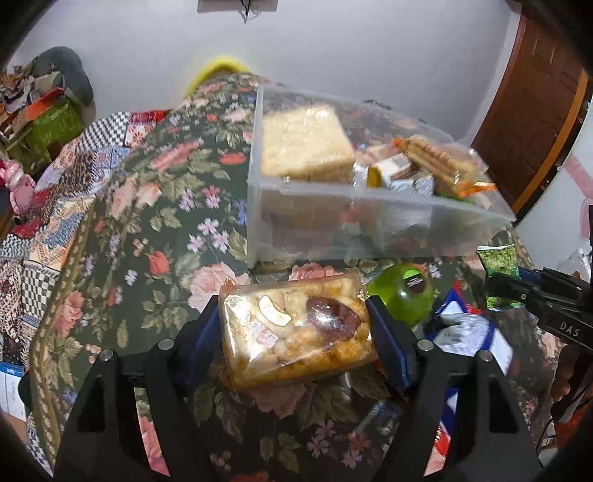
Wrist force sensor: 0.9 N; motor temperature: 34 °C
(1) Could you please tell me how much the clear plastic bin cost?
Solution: Sorry, the photo can't show its price.
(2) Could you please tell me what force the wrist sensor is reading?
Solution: It reads 0.9 N.
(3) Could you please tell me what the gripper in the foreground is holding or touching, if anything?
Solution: It has a clear-wrapped package of light brown, snack-like pieces between its jaws.
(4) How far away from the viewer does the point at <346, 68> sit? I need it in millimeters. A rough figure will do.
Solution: 1060 millimeters
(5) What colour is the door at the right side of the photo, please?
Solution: The door is brown.
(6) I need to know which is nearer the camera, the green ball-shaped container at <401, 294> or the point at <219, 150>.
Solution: The green ball-shaped container at <401, 294>
